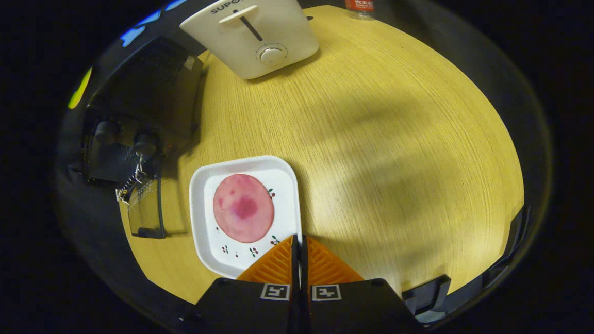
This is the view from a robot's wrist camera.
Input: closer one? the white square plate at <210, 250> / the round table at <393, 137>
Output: round table
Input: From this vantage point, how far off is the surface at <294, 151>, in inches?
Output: 6.3
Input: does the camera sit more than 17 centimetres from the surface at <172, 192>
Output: yep
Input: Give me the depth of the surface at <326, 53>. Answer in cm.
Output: 17.9
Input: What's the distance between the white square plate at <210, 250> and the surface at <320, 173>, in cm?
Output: 17.9
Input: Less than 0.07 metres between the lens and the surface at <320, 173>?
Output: nope
